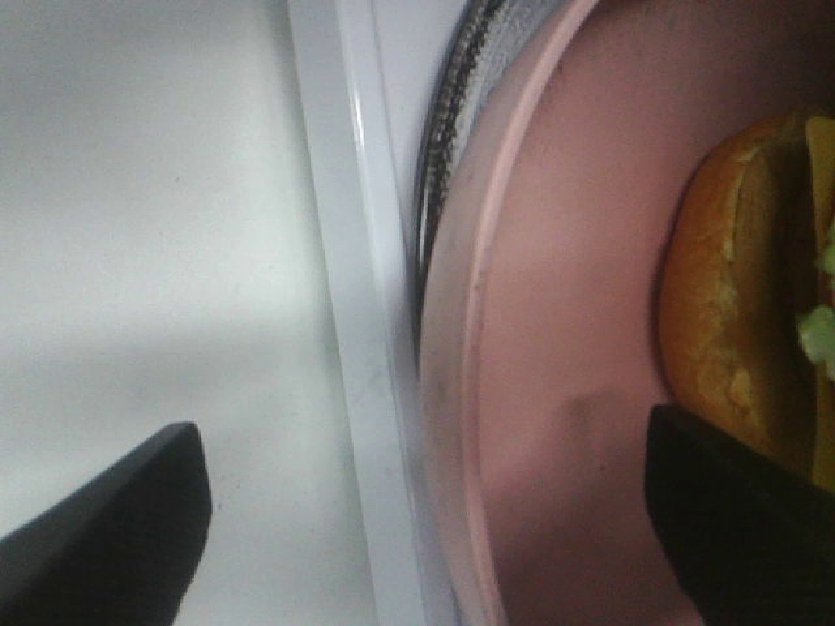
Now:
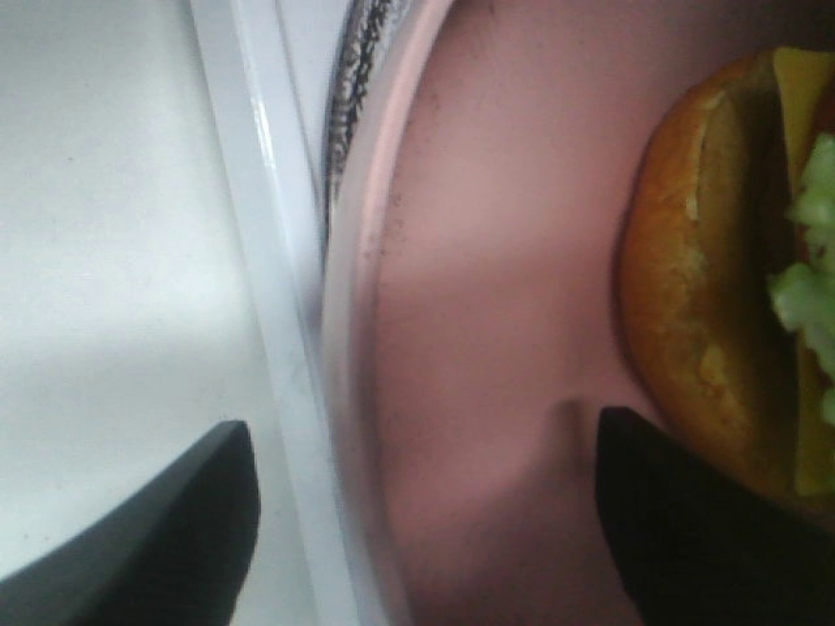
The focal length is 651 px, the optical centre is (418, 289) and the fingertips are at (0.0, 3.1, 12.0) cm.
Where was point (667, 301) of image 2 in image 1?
[703, 330]
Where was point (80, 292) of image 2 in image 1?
[180, 299]
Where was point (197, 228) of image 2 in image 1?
[281, 246]
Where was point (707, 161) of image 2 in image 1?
[742, 208]
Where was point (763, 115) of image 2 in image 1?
[792, 168]
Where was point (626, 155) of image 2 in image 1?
[667, 195]
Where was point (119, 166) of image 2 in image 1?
[218, 187]
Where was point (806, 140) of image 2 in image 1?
[832, 200]
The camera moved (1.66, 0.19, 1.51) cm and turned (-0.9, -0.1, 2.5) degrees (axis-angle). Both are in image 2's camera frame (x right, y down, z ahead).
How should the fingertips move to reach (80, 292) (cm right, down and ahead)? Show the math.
In image 1: (180, 299)
Lens distortion: small
Corrected for the turn = (180, 299) rotated by (0.9, 0.1, -2.5) degrees = (182, 299)
Disparity in x = 182 - 80 = 102 px
Pixels from centre = 182 - 418 = -236 px
Depth = (focal length · move right - pixels from centre · move ahead) / disparity = (651 · 1.66 - (-236) · 1.51) / 102 = (1080.66 - (-356.36)) / 102 = 1437.02 / 102 = 14.1 cm
Right of the camera = (x - centre x) · depth / focal length = (80 - 418) · 14.1 / 651 = -7.3 cm
Down from the camera = (y - centre y) · depth / focal length = (292 - 289) · 14.1 / 651 = 0.1 cm
From the fingertips = (right, down, depth) - fingertips = (-7.3, 0.1, 14.1) - (0.0, 3.1, 12.0) = (-7.3, -3.0, 2.1) cm
If I closed now, would that point be between the fingertips? no
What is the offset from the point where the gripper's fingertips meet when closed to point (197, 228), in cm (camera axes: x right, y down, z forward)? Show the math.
In image 1: (281, 246)
Lens distortion: small
Corrected for the turn = (281, 246) rotated by (0.9, 0.1, -2.5) degrees = (280, 242)
Disparity in x = 280 - 197 = 83 px
Pixels from centre = 280 - 418 = -138 px
Depth = (focal length · move right - pixels from centre · move ahead) / disparity = (651 · 1.66 - (-138) · 1.51) / 83 = (1080.66 - (-208.38)) / 83 = 1289.04 / 83 = 15.5 cm
Right of the camera = (x - centre x) · depth / focal length = (197 - 418) · 15.5 / 651 = -5.3 cm
Down from the camera = (y - centre y) · depth / focal length = (228 - 289) · 15.5 / 651 = -1.5 cm
From the fingertips = (right, down, depth) - fingertips = (-5.3, -1.5, 15.5) - (0.0, 3.1, 12.0) = (-5.3, -4.6, 3.5) cm
If I closed now, would that point be between the fingertips? no
